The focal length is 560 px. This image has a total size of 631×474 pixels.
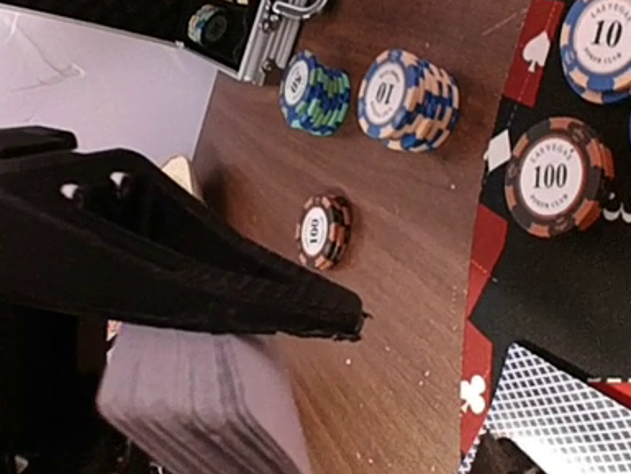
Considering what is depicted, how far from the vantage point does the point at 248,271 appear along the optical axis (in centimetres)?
12.4

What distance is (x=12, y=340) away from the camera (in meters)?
0.113

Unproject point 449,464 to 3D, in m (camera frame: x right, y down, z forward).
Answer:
(0.054, 0.093, 0.210)

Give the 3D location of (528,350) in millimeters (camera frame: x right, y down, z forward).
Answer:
(74, 41, 183)

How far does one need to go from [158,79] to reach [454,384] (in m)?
0.470

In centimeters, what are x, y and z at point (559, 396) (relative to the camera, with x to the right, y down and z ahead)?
(8.0, 5.4, 16.8)

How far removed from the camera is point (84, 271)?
92 mm

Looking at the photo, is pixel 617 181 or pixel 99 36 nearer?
pixel 617 181

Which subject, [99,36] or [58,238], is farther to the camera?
[99,36]

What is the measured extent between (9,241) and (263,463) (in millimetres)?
57

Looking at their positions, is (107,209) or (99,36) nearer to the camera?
(107,209)

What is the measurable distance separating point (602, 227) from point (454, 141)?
84 millimetres

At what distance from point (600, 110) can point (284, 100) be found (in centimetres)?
20.0

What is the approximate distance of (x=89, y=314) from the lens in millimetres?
95

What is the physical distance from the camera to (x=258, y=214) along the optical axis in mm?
395

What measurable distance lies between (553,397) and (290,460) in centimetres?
12.6

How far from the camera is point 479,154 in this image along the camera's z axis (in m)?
0.218

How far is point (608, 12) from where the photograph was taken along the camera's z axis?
156mm

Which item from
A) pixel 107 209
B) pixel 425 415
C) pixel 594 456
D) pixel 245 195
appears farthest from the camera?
pixel 245 195

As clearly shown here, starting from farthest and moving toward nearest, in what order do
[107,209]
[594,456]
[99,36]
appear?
[99,36]
[594,456]
[107,209]

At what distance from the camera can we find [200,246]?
0.130m

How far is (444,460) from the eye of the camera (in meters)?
0.213

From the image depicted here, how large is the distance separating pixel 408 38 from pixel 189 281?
0.690ft
